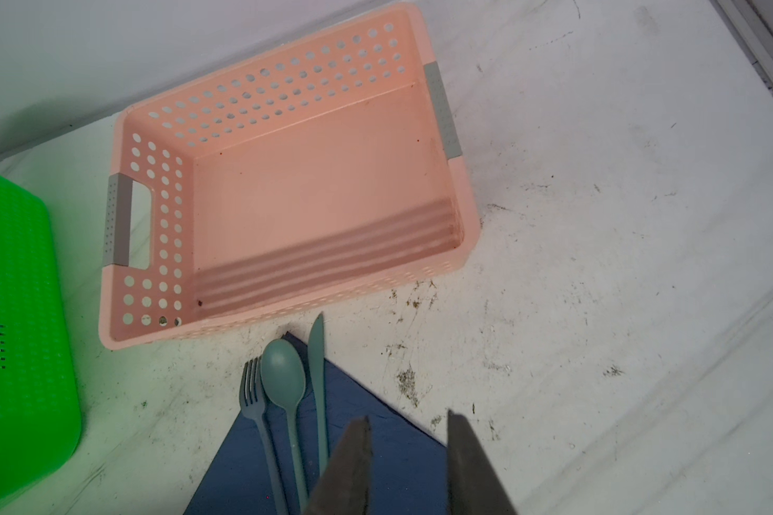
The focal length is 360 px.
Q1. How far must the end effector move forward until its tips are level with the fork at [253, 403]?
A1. 5.8 inches.

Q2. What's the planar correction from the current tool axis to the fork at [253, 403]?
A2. Left: 4.9 inches / down: 6.6 inches.

